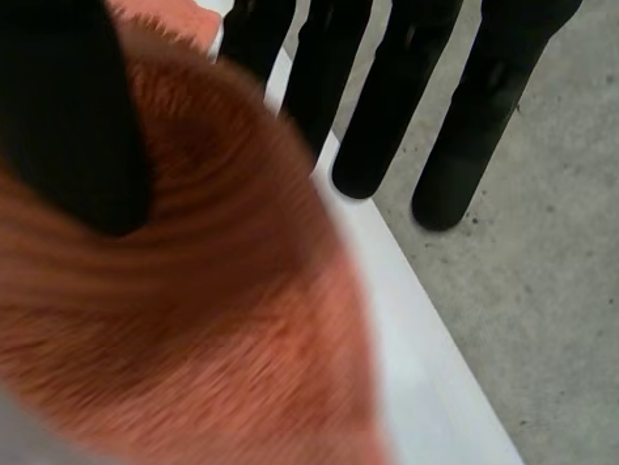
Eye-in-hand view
Camera-to-spot at pixel (589, 131) range?
roughly 48.8cm
Can you estimate how far the spot at pixel (589, 131) is from the spot at pixel (607, 20)?
roughly 10.1cm
Distance of the spot at pixel (585, 358) from the lens?
roughly 47.8cm
depth from camera for the spot at pixel (607, 20)
roughly 48.8cm
Looking at this photo, what's the depth of the spot at pixel (585, 370)?
roughly 47.8cm
Tell me the distance from the viewpoint to the spot at pixel (449, 367).
roughly 44.1cm
Is it more than 20cm from the camera to the spot at pixel (567, 237)?
yep
How far into the scene is the spot at pixel (484, 410), counting from the camera?
roughly 47.1cm
